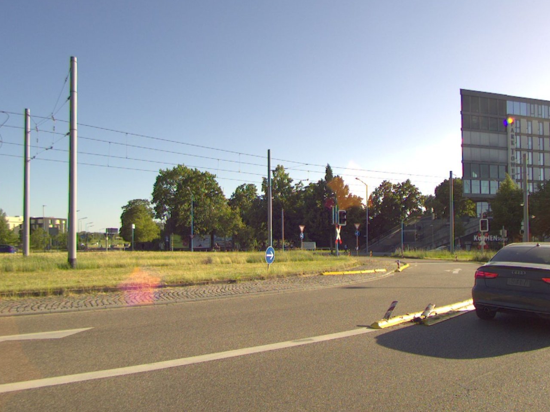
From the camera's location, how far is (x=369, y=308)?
843cm

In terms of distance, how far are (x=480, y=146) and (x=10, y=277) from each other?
8409 cm

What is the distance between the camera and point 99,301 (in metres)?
8.58

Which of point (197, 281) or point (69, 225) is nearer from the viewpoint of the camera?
point (197, 281)

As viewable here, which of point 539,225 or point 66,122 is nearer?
point 66,122

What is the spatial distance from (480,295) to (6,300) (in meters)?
8.78

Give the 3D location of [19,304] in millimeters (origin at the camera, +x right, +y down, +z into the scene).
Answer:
(-4856, 1815, 7882)

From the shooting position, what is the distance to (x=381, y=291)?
11114 millimetres

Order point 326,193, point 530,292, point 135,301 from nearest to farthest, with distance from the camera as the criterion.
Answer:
1. point 530,292
2. point 135,301
3. point 326,193

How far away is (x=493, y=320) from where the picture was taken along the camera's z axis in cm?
730

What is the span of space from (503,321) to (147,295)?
23.3 ft

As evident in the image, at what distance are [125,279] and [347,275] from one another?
7373mm

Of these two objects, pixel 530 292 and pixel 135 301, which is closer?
pixel 530 292

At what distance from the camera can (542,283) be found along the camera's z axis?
612 centimetres

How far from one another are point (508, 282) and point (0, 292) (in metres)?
10.1

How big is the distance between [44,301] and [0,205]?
72.7 meters

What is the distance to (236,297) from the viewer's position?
973cm

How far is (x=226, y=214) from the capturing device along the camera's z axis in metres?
67.5

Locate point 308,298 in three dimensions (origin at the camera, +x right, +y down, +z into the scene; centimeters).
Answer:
(77, 204, 955)

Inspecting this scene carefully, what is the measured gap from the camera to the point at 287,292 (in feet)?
34.3

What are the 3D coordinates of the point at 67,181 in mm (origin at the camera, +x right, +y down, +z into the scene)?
(-8655, -967, 17598)

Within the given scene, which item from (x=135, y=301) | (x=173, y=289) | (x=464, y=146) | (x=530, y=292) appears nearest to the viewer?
(x=530, y=292)

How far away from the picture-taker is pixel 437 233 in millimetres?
78255
